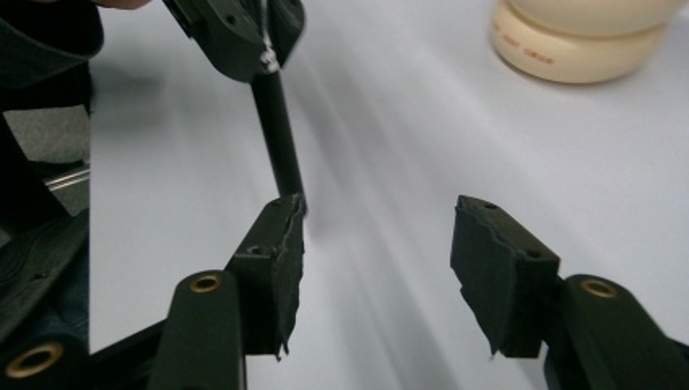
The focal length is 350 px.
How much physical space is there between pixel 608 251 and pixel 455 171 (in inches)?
3.20

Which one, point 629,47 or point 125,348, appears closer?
point 125,348

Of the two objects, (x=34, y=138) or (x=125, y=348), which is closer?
(x=125, y=348)

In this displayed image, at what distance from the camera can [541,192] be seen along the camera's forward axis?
0.186 metres

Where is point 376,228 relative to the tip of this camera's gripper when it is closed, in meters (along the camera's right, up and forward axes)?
(0.008, -0.009, 0.074)

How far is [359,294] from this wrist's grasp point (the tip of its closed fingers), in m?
0.068

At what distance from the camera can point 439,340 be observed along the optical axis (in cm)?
15.4

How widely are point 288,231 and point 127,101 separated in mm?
250

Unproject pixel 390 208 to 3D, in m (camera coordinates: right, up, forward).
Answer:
(0.026, -0.007, 0.191)

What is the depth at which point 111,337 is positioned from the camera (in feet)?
0.560

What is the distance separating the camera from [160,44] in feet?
1.001

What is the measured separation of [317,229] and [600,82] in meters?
0.203

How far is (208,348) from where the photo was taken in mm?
53

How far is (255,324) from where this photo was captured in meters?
0.072

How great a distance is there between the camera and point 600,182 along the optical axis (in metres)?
0.185

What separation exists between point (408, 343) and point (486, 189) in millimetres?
92

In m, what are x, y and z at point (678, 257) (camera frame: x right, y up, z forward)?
(0.154, -0.028, 0.161)

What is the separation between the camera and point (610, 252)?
165mm

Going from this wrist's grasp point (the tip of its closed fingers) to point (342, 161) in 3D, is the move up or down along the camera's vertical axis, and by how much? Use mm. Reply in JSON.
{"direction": "up", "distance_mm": 29}

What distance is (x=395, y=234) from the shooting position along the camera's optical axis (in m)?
0.183

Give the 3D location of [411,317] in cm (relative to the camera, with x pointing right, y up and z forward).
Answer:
(3.1, -5.5, 16.0)

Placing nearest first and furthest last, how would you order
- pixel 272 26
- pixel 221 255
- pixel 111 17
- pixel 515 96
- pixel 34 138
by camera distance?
1. pixel 272 26
2. pixel 221 255
3. pixel 515 96
4. pixel 111 17
5. pixel 34 138

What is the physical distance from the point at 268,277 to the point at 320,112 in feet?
0.596

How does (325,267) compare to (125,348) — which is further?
(325,267)

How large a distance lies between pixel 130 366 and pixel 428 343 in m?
0.124

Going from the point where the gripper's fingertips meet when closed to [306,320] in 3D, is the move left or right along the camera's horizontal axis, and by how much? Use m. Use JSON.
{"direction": "left", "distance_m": 0.026}

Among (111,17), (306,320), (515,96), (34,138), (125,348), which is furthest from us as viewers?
(34,138)
